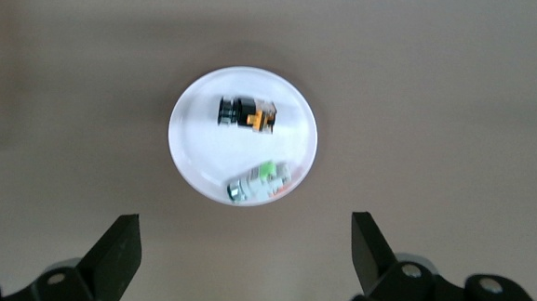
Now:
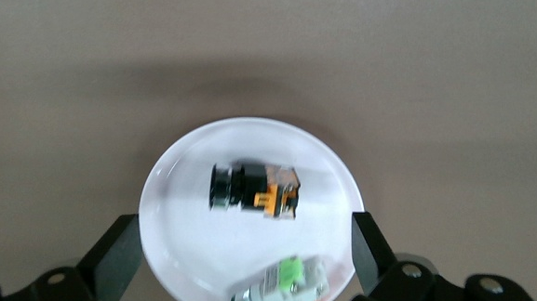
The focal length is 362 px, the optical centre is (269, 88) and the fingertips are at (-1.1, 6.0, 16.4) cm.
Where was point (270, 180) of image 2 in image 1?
[257, 108]
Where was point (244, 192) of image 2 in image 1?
[240, 114]
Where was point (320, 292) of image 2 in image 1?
[285, 180]
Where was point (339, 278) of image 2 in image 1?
[298, 174]
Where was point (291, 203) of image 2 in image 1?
[270, 123]
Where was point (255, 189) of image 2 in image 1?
[247, 112]
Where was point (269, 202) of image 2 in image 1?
[256, 121]
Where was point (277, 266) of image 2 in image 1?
[258, 167]
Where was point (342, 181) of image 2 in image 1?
[305, 113]
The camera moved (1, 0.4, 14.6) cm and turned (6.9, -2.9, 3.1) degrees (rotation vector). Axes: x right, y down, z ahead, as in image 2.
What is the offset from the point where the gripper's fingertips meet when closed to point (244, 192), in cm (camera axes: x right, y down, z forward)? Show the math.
In image 1: (240, 114)
Lens distortion: small
With the camera's turn undone = (240, 114) rotated by (-6.9, 2.9, -3.1) degrees = (261, 159)
Shift in y = 159 - 192 = -33 px
Pixels from centre = 159 - 88 = 71 px
Depth = (focal length * move down - pixels from centre * move ahead) / shift = (362 * 0.4 - 71 * 14.6) / (-33) = (144.8 - 1036.6) / (-33) = -891.8 / (-33) = 27.0 cm
Right of the camera = (x - centre x) * depth / focal length = (244 - 269) * 27.0 / 362 = -1.9 cm
Down from the camera = (y - centre y) * depth / focal length = (192 - 88) * 27.0 / 362 = 7.8 cm
From the fingertips = (right, down, depth) - fingertips = (-1.9, 7.8, 27.0) - (-1.1, 6.0, 16.4) = (-0.8, 1.8, 10.6) cm
Between the fingers? no
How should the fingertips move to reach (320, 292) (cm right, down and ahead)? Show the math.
In image 1: (285, 180)
Lens distortion: small
With the camera's turn undone = (285, 180) rotated by (-6.9, 2.9, -3.1) degrees = (311, 227)
Shift in y = 227 - 292 = -65 px
Pixels from centre = 227 - 88 = 139 px
Depth = (focal length * move down - pixels from centre * move ahead) / shift = (362 * 0.4 - 139 * 14.6) / (-65) = (144.8 - 2029.4) / (-65) = -1884.6 / (-65) = 29.0 cm
Right of the camera ~ 4.2 cm
Down from the camera ~ 16.6 cm
From the fingertips = (right, down, depth) - fingertips = (4.2, 16.6, 29.0) - (-1.1, 6.0, 16.4) = (5.3, 10.6, 12.6) cm
Between the fingers? no
